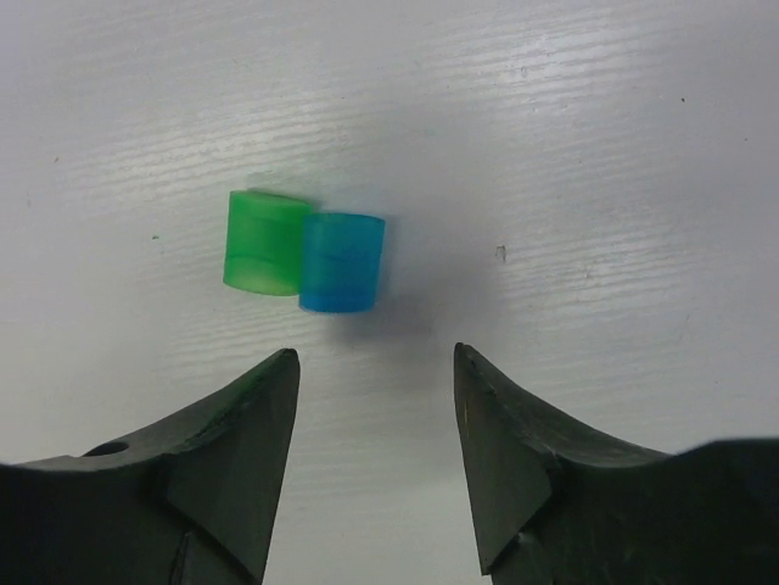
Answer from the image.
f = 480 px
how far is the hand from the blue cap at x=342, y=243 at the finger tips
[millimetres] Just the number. 37
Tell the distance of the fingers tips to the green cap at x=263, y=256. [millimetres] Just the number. 48
